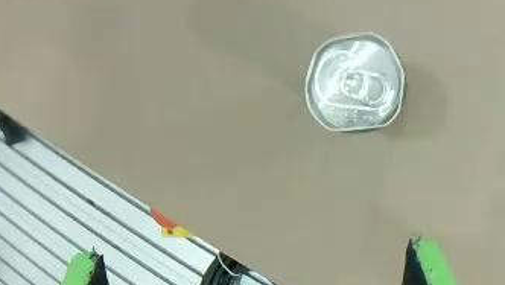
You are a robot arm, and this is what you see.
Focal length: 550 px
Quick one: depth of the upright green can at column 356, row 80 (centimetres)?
~26.3 cm.
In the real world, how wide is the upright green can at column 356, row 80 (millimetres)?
~49 mm.
